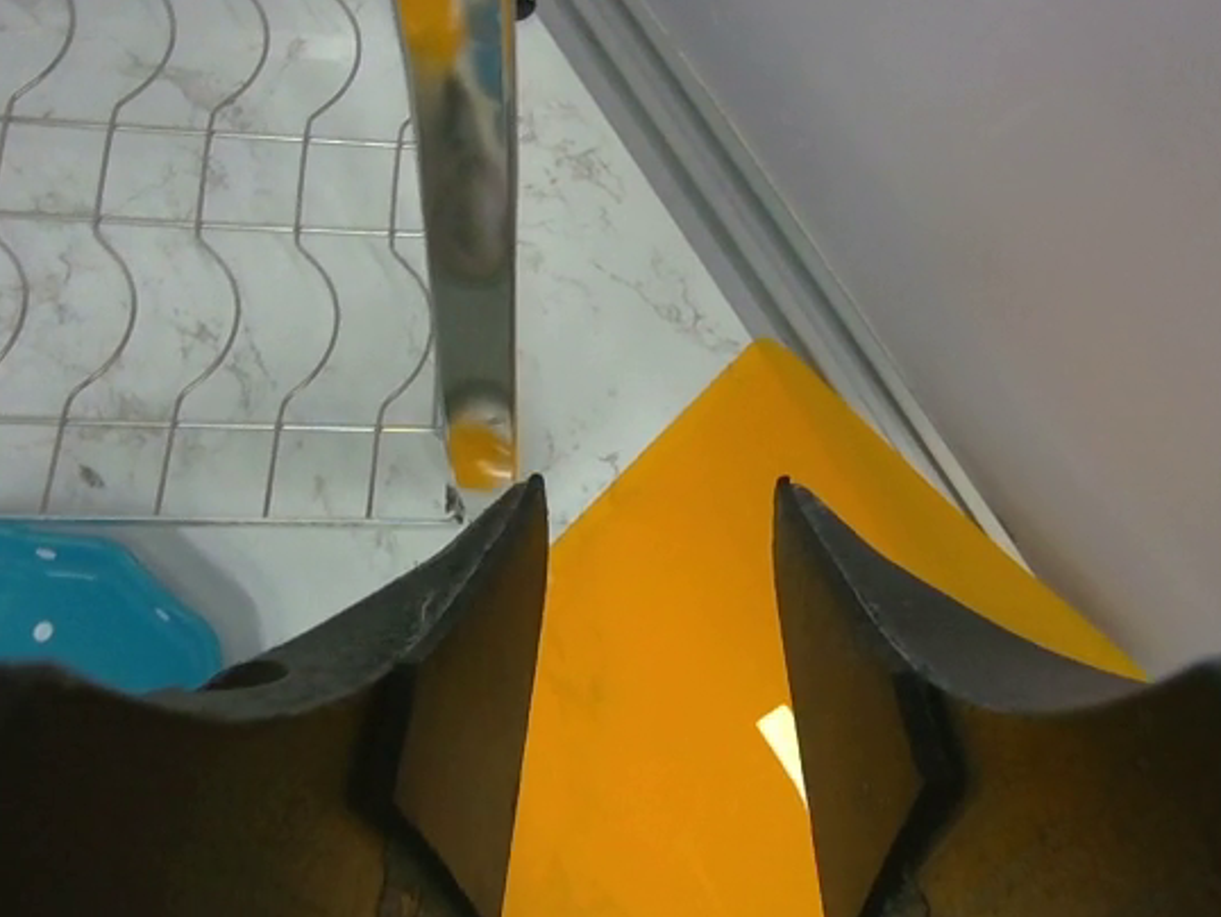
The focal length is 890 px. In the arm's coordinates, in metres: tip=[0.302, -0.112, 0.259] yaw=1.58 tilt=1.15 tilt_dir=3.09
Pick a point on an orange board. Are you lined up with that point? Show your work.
Orange board: pixel (652, 788)
Where the gripper would land if it went straight down: (593, 588)
Offset right in the image ≈ 0.025 m
Offset up in the image ≈ -0.081 m
Image right, in the arm's axes = (cos(yaw), sin(yaw)) = (cos(1.58), sin(1.58)) = (-0.009, 1.000)
Image up, in the arm's axes = (-sin(yaw), cos(yaw)) = (-1.000, -0.009)
Move = offset right * image right + offset up * image up = 0.025 * (-0.009, 1.000) + (-0.081) * (-1.000, -0.009) = (0.081, 0.026) m
Target = tip + move = (0.302, -0.112) + (0.081, 0.026) = (0.383, -0.086) m
Distance to move = sqrt(0.081^2 + 0.026^2) = 0.085 m
Lined up (within 0.02 m)? 0.085 >= 0.02, so no
